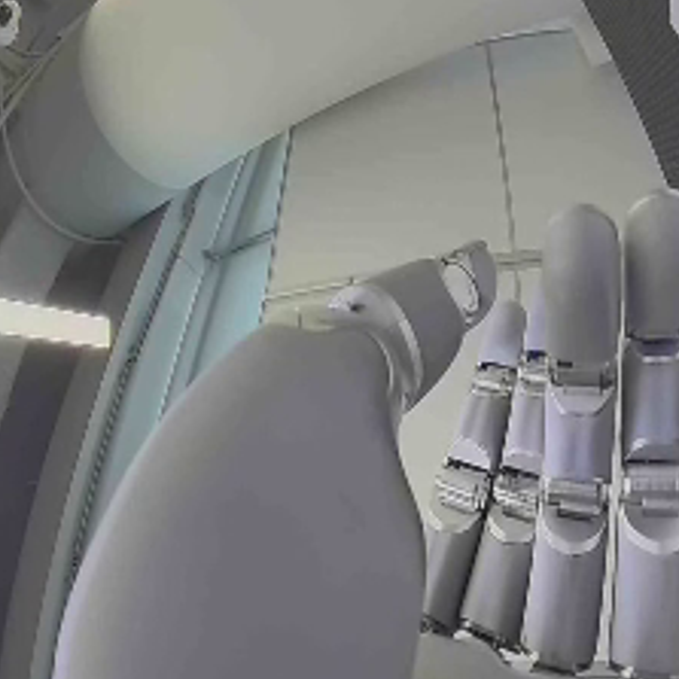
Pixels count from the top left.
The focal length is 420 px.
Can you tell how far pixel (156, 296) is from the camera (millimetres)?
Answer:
That's 1900 mm.
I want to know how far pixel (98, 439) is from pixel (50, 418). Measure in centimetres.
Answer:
It comes to 23.8 cm.
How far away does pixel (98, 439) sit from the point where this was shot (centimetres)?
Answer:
137.4 cm.
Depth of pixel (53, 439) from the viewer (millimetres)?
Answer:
I'd estimate 1327 mm.
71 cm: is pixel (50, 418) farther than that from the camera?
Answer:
Yep.
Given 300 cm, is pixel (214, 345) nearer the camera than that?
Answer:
Yep.
